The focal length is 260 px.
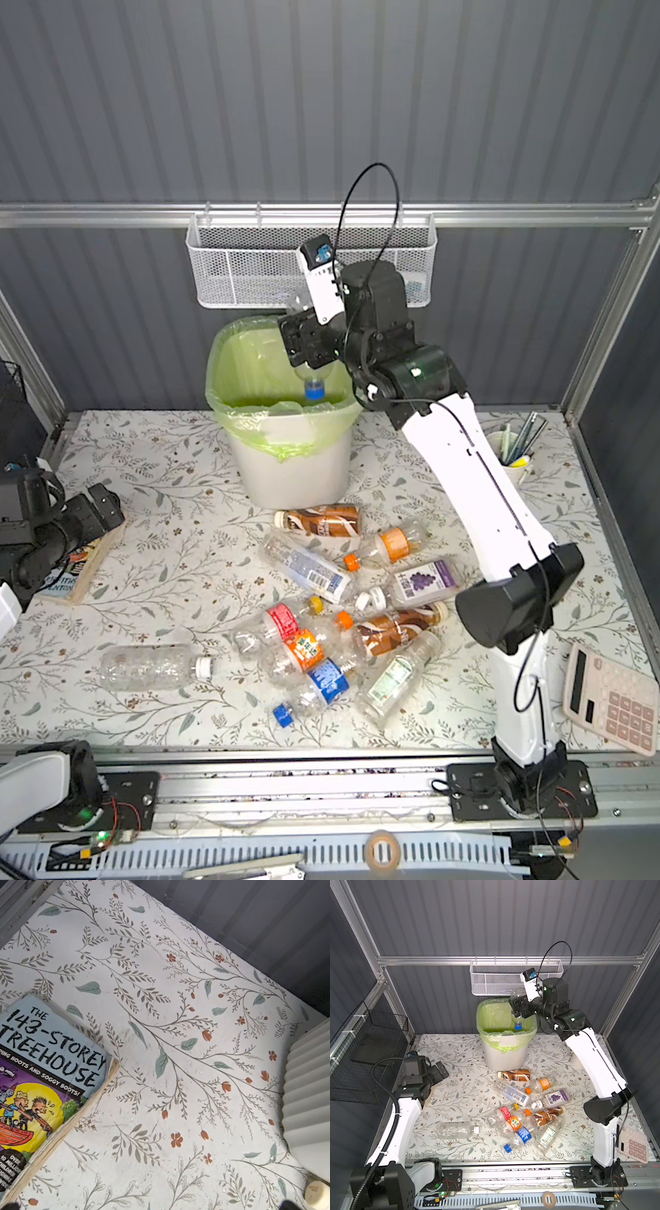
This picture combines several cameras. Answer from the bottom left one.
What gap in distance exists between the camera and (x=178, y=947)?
431 millimetres

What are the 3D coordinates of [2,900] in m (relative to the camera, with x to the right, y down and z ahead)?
(-0.239, -0.196, 0.382)

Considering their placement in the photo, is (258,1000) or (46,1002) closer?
(46,1002)

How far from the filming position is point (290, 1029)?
1.515 feet

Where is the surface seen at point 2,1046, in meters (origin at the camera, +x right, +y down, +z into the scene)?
(-0.160, 0.002, 0.245)

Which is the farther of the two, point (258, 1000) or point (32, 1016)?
point (258, 1000)

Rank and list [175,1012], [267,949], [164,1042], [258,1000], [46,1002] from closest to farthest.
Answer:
1. [46,1002]
2. [164,1042]
3. [175,1012]
4. [258,1000]
5. [267,949]

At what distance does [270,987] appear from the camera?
482mm

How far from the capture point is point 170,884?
45.3 centimetres

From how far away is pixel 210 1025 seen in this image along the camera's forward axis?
39.4 centimetres

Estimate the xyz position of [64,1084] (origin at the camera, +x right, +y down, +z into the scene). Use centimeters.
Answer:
(-10.0, 3.6, 24.8)

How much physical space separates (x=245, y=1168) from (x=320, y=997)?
362mm

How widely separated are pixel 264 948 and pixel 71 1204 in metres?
0.476

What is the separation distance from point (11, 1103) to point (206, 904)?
413 mm

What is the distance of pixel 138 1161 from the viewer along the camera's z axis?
0.903 ft

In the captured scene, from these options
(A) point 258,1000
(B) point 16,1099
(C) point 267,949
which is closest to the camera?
(B) point 16,1099

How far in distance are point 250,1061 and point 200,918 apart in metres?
0.254

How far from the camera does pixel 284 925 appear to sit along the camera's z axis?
0.449 m

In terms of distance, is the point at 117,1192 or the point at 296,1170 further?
the point at 296,1170

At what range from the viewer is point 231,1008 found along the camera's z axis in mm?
424

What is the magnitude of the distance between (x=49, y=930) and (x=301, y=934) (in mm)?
388

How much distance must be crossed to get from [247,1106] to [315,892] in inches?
11.80

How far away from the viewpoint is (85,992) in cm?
33.3
